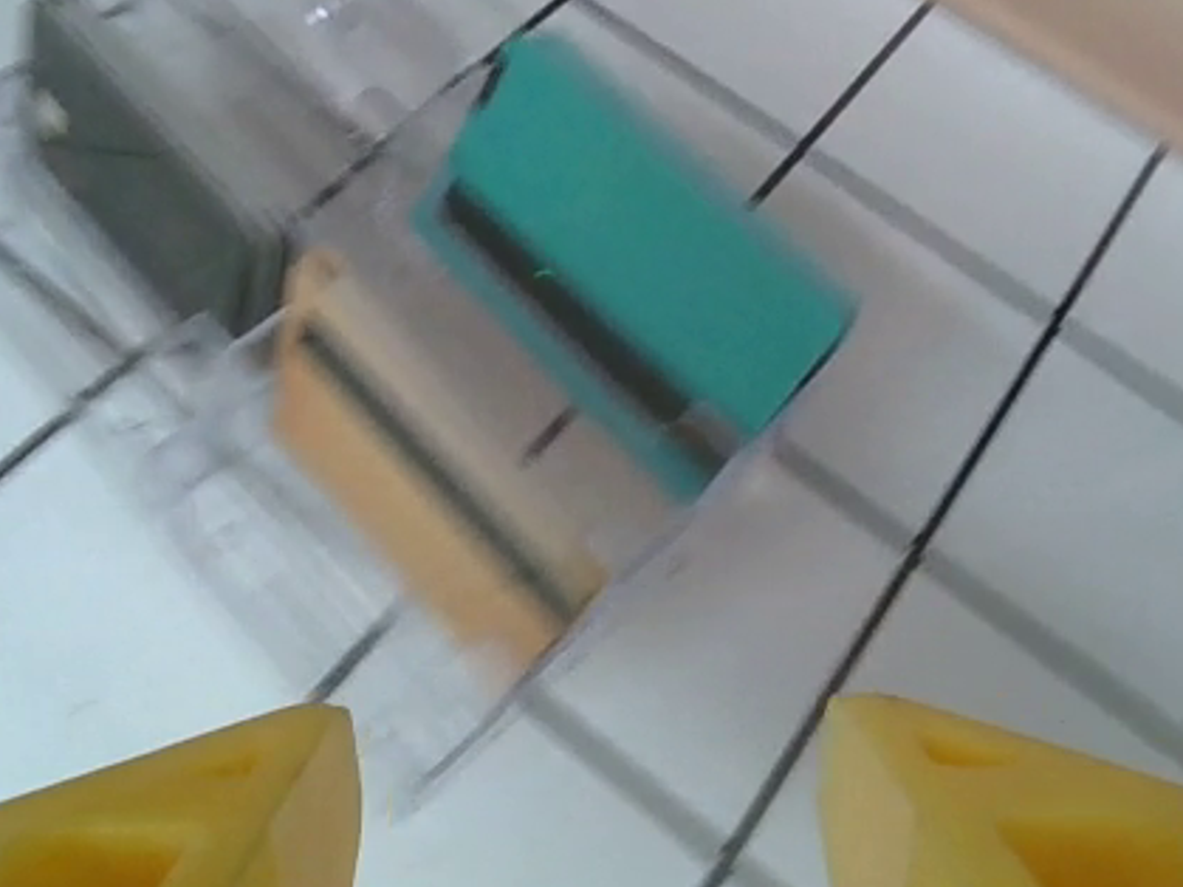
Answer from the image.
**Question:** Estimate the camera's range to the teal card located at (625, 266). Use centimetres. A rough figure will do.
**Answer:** 22 cm

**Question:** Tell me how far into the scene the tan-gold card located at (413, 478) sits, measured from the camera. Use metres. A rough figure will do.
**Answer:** 0.23 m

